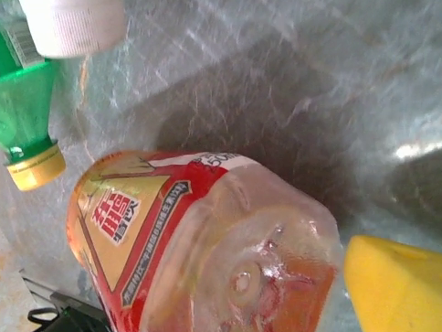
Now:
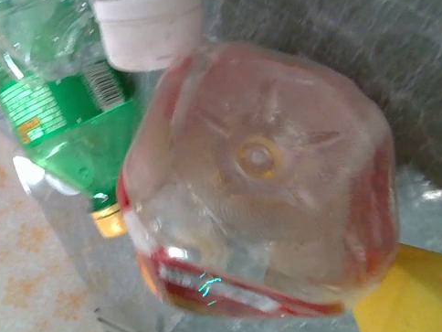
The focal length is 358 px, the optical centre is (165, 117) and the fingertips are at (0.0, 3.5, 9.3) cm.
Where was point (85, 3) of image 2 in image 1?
out of view
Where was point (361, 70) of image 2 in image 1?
[230, 50]
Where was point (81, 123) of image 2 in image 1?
[0, 78]
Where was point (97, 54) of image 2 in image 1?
[11, 12]
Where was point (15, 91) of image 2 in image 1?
out of view
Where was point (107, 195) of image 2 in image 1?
[23, 149]
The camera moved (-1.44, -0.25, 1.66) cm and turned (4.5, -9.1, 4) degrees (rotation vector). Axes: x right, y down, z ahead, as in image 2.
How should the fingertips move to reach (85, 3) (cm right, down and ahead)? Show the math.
In image 1: out of view, so can't triangulate
Estimated depth ~ 11.7 cm
Right of the camera = (x - centre x) * depth / focal length = (85 - 165) * 11.7 / 358 = -2.6 cm
Down from the camera = (y - centre y) * depth / focal length = (3 - 117) * 11.7 / 358 = -3.7 cm
Offset = (right, down, depth) - fingertips = (-2.6, -3.7, 11.7) - (0.0, 3.5, 9.3) = (-2.6, -7.2, 2.4) cm
Between the fingers? no
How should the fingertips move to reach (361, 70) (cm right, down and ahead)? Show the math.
In image 1: (230, 50)
Lens distortion: small
With the camera's turn undone = (230, 50) rotated by (-4.5, 9.1, -4) degrees = (286, 70)
Disparity in x = 286 - 361 = -75 px
Pixels from centre = 286 - 165 = 121 px
Depth = (focal length * move right - pixels from centre * move ahead) / disparity = (358 * (-1.44) - 121 * 1.66) / (-75) = (-515.52 - 200.86) / (-75) = -716.38 / (-75) = 9.6 cm
Right of the camera = (x - centre x) * depth / focal length = (361 - 165) * 9.6 / 358 = 5.3 cm
Down from the camera = (y - centre y) * depth / focal length = (70 - 117) * 9.6 / 358 = -1.3 cm
Offset = (right, down, depth) - fingertips = (5.3, -1.3, 9.6) - (0.0, 3.5, 9.3) = (5.3, -4.8, 0.3) cm
Between the fingers? no
